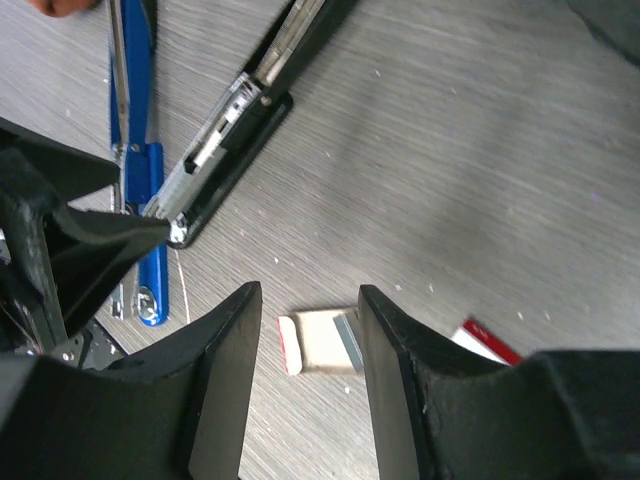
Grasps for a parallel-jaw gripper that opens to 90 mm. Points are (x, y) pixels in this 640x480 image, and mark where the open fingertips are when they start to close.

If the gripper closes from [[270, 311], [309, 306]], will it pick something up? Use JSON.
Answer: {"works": false, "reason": "slips"}

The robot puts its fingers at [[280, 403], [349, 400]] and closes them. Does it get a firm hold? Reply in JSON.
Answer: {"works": false, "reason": "misses"}

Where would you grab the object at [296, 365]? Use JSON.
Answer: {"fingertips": [[276, 342], [316, 340]]}

